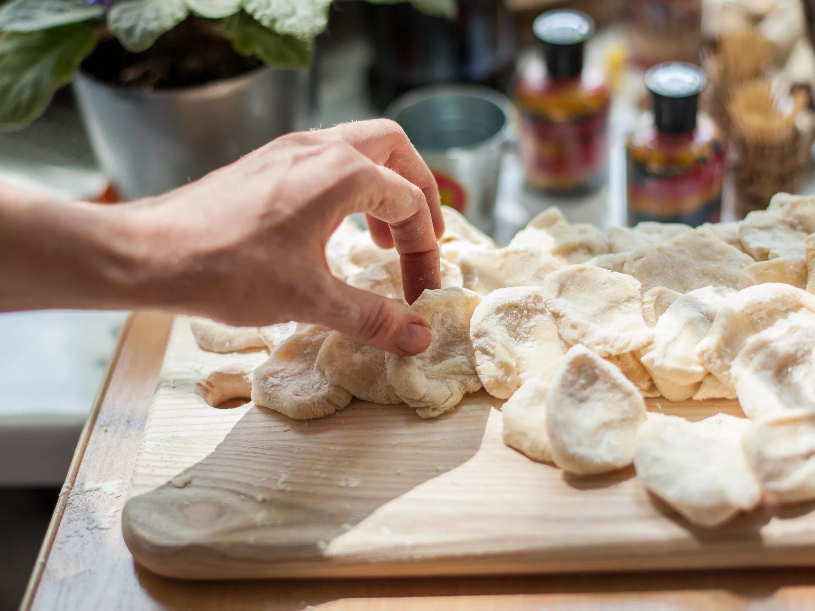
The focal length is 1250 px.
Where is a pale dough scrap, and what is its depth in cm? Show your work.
Location: (440, 357)
Edge pixels: (421, 417), (457, 288)
Span in the image = √((457 − 421)² + (417 − 288)²) = 134 px
True span ≈ 6.1 cm
Depth = focal length × true span / span in the image = 1250 × 6.1 / 134 = 56.9 cm
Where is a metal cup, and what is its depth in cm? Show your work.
Location: (459, 143)
Edge pixels: (436, 86), (492, 233)
Span in the image = √((492 − 436)² + (233 − 86)²) = 157 px
True span ≈ 9.5 cm
Depth = focal length × true span / span in the image = 1250 × 9.5 / 157 = 75.6 cm
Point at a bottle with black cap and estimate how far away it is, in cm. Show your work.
Location: (563, 107)
Edge pixels: (561, 9), (565, 191)
Span in the image = √((565 − 561)² + (191 − 9)²) = 182 px
True span ≈ 11.3 cm
Depth = focal length × true span / span in the image = 1250 × 11.3 / 182 = 77.6 cm
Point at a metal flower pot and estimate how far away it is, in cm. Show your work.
Location: (188, 125)
Edge pixels: (92, 145), (310, 102)
Span in the image = √((310 − 92)² + (145 − 102)²) = 222 px
True span ≈ 12.6 cm
Depth = focal length × true span / span in the image = 1250 × 12.6 / 222 = 70.9 cm
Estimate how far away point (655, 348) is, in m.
0.555
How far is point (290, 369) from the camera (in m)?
0.585
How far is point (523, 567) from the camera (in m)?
0.518
